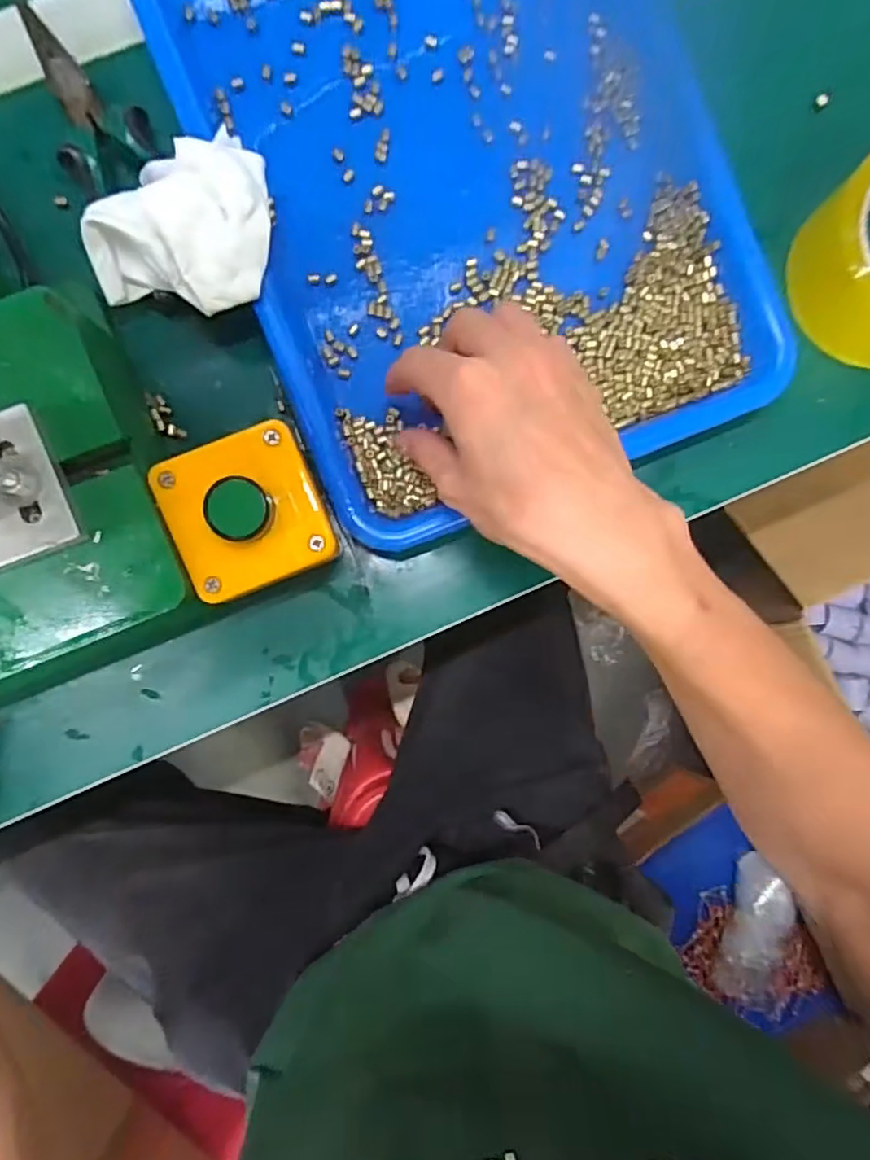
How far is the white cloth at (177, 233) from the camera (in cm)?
30.5
